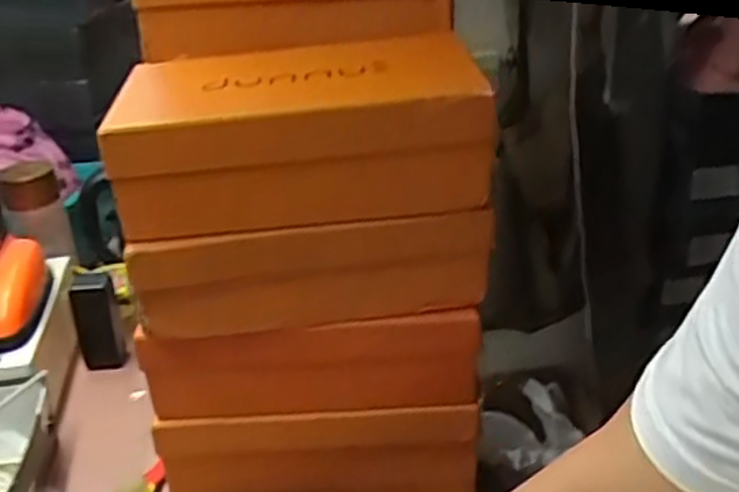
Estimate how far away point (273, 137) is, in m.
0.648
